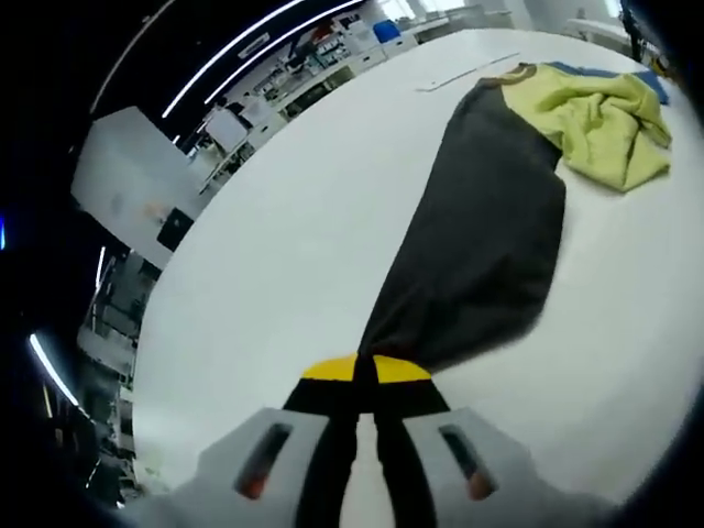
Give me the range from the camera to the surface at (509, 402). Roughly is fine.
3 inches

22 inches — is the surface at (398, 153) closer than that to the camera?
yes

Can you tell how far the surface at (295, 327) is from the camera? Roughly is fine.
8 inches

